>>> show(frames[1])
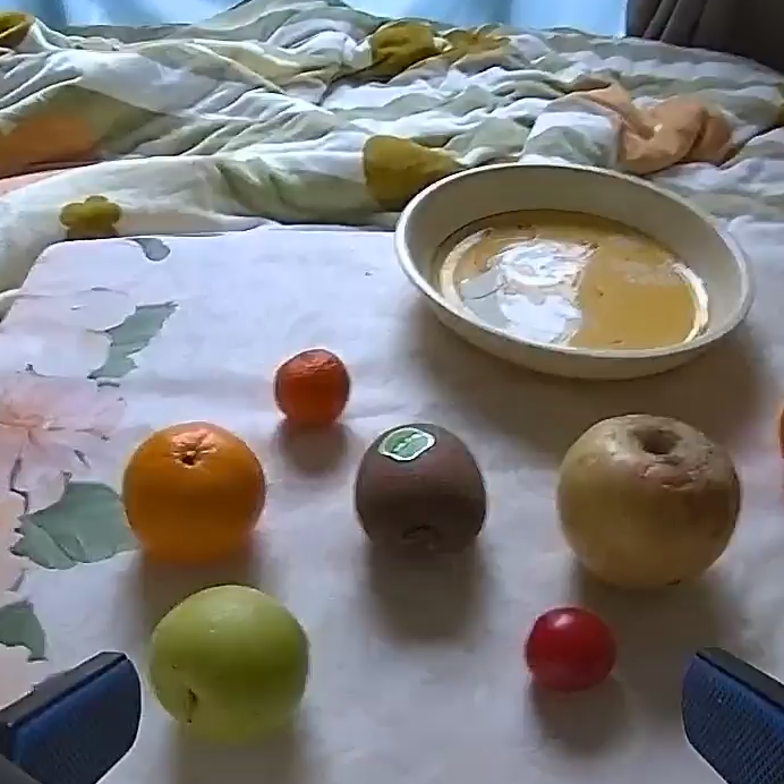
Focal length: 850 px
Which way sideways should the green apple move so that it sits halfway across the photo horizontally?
Right
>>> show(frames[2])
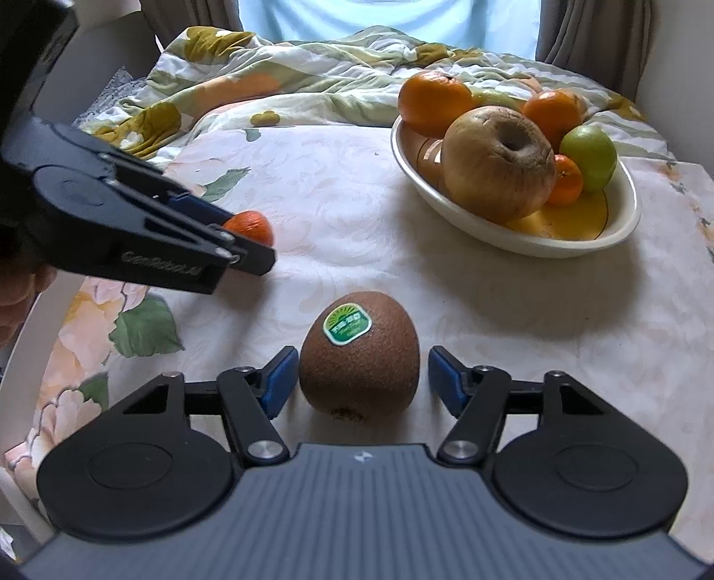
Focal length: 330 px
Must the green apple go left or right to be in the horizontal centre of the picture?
Left
